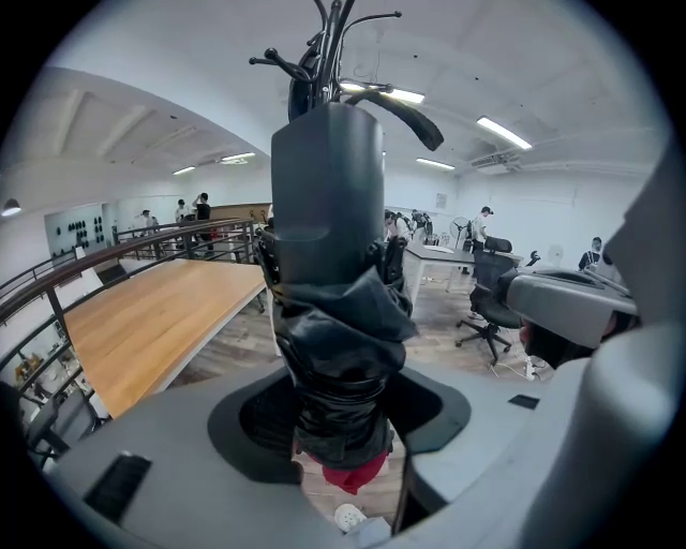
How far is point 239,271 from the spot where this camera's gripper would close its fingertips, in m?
1.038

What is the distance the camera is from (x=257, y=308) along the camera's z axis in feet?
6.111

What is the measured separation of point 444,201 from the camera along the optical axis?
15.631 ft

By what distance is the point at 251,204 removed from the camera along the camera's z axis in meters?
4.759

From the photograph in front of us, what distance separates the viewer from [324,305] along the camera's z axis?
0.063 m

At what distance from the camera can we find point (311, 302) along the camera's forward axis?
0.064 metres

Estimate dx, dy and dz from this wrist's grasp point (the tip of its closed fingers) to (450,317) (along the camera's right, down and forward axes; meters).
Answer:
(1.449, 0.525, 1.796)

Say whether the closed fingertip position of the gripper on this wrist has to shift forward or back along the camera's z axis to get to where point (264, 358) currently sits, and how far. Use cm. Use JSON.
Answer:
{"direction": "forward", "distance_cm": 111.1}

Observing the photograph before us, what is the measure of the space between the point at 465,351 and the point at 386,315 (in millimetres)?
1996

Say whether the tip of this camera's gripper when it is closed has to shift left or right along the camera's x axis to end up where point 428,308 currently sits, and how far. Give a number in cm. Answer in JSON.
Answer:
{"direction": "right", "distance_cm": 120.3}

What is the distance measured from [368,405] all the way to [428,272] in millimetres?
3798

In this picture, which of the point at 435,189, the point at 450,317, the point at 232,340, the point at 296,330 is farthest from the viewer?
the point at 435,189

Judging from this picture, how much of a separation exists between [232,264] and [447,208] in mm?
6266

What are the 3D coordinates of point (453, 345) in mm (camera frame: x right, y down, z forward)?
(1195, 760, 1455)

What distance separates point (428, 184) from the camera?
4.578 meters

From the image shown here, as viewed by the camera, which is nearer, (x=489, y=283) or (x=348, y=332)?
(x=348, y=332)

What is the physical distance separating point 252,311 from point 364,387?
2071mm

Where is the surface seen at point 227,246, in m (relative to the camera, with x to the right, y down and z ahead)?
(-2.146, -0.543, 2.661)

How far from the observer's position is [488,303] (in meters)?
1.236

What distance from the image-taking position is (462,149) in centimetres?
308.2

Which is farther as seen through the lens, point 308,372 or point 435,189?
point 435,189

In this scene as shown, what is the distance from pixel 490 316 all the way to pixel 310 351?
1.816 m

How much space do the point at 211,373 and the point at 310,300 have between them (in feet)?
5.148

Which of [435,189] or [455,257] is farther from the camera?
[435,189]

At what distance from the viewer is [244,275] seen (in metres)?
0.882

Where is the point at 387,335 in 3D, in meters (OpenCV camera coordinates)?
(0.020, 0.026, 0.067)

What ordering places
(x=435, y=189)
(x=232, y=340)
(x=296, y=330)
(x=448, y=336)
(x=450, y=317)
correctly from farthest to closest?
1. (x=435, y=189)
2. (x=450, y=317)
3. (x=448, y=336)
4. (x=232, y=340)
5. (x=296, y=330)
